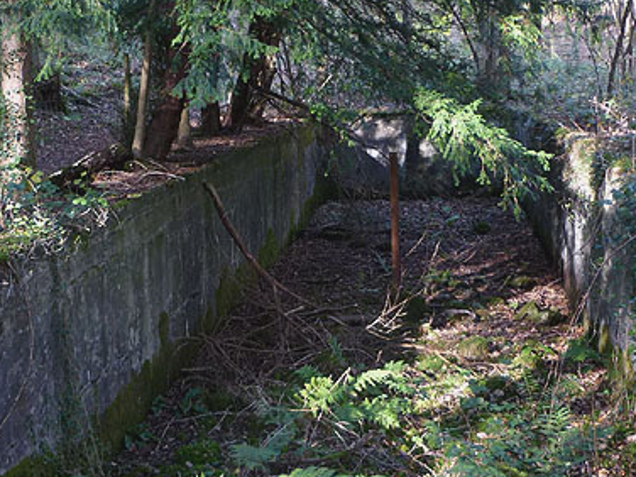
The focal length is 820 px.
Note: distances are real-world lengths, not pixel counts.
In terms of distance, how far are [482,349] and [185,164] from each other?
12.3ft

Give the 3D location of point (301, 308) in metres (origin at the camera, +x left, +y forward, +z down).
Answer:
(0.19, 9.34, 0.80)

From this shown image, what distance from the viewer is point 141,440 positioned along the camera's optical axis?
22.8 ft

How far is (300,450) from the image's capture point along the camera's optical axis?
6.31 m

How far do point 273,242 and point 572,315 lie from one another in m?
4.41

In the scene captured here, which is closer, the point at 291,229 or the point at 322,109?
the point at 322,109

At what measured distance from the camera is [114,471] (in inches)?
249

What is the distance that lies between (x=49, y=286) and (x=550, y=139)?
29.6 ft

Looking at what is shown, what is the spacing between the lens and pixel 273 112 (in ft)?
48.0

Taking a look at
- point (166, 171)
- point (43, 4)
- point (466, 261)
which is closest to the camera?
point (43, 4)

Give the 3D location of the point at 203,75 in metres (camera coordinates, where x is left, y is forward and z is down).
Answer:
(0.98, 7.09, -1.40)

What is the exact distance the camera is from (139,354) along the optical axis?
7256mm

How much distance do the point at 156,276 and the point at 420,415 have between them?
2734mm

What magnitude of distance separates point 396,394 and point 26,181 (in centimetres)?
379

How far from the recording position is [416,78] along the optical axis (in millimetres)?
8312

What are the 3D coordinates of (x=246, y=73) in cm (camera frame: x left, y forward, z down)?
(62, 707, -140)

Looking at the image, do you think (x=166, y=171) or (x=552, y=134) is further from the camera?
(x=552, y=134)

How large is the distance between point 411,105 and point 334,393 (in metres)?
3.13

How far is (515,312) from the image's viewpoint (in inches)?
402

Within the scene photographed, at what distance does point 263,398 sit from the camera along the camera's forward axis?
24.1 feet

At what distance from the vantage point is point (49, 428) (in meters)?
5.57

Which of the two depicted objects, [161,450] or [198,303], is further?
[198,303]

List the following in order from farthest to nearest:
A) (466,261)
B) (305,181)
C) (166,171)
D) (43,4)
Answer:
(305,181), (466,261), (166,171), (43,4)
